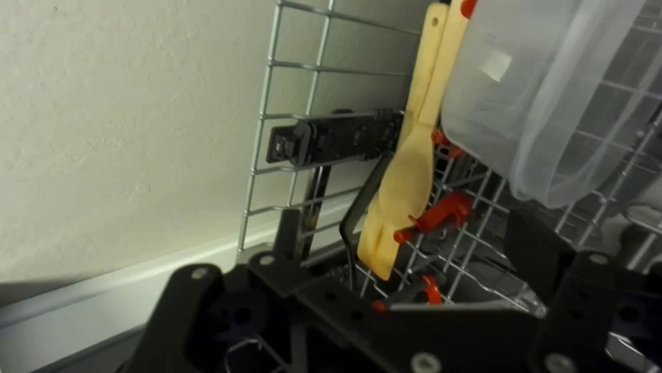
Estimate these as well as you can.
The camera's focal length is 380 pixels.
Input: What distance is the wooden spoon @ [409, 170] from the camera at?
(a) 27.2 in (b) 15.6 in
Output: (b)
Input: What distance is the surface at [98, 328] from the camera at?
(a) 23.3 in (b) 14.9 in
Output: (b)
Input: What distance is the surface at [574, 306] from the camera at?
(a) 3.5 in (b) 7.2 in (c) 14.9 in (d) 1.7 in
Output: (a)
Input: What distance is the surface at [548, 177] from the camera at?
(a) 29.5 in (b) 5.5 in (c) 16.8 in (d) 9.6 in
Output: (d)
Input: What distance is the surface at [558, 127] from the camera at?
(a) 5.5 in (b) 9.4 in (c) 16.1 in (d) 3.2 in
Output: (b)
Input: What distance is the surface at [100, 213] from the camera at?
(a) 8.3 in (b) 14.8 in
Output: (b)
